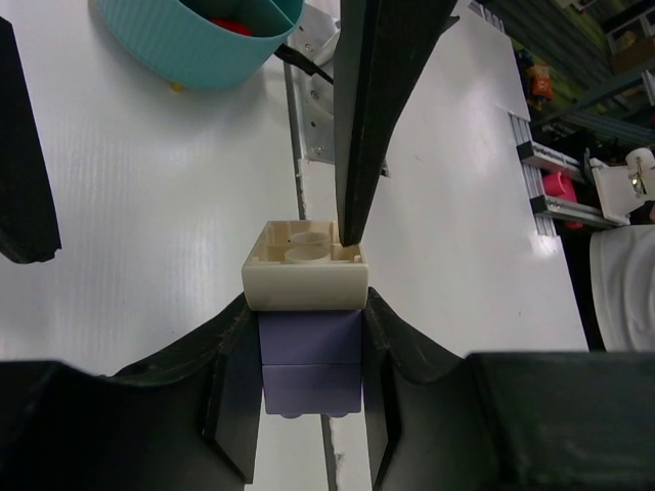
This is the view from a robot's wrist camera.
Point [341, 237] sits 118 mm from the camera.
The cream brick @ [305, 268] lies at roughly 103 mm from the camera.
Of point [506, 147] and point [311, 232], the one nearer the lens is point [311, 232].
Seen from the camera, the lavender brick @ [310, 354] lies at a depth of 125 mm.
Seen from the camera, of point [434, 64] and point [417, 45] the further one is point [434, 64].
